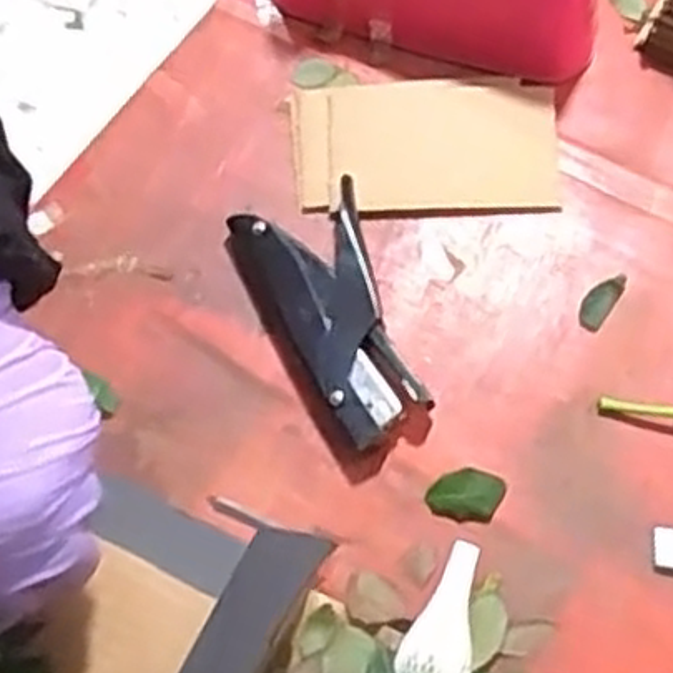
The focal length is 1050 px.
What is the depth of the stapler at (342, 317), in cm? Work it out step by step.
Endpoints: (265, 219), (354, 460)
Actual size ~ 14.2 cm
Size in pixels = sqrt((354 - 265)**2 + (460 - 219)**2) = 257 px
Depth = focal length * actual size / size in pixels = 1050 * 14.2 / 257 = 58.0 cm
